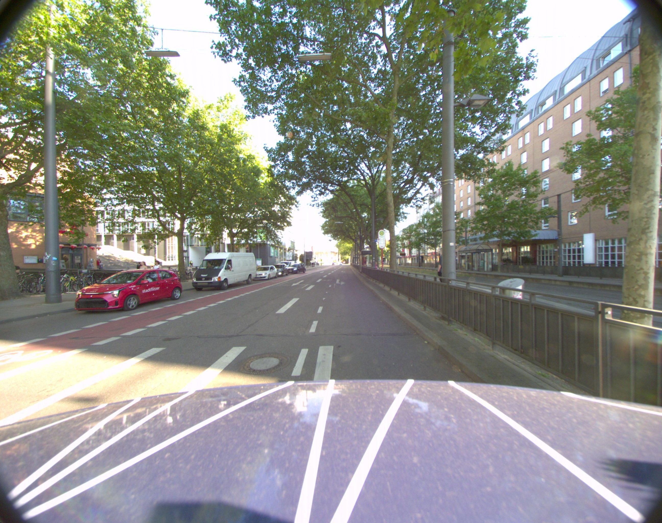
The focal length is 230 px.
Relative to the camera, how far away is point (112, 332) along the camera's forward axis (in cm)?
618

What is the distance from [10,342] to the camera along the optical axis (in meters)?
5.55

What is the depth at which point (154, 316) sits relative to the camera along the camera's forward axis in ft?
26.0

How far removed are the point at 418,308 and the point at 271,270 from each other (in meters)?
21.1

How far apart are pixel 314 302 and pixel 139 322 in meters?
5.71

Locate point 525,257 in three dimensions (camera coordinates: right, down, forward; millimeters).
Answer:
(29459, -1085, 35512)

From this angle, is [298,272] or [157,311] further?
[298,272]

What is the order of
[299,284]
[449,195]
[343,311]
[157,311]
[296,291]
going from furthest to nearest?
[299,284]
[296,291]
[157,311]
[343,311]
[449,195]

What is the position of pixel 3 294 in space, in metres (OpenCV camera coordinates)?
(-14.66, 1.36, 10.36)

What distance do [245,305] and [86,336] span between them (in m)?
4.60

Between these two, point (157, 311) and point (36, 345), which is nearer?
point (36, 345)

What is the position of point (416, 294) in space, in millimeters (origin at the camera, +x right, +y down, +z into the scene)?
(2483, 903, 6820)

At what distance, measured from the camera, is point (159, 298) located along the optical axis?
975cm

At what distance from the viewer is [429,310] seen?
590 centimetres

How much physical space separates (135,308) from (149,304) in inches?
29.0

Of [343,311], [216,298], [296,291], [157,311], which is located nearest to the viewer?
[343,311]

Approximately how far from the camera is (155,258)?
60.6m

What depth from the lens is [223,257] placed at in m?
15.4

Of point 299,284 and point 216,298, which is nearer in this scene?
point 216,298

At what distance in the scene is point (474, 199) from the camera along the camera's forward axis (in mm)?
51125

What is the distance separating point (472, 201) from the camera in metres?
51.9

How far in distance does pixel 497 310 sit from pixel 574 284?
15581 millimetres

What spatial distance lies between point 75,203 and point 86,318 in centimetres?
879
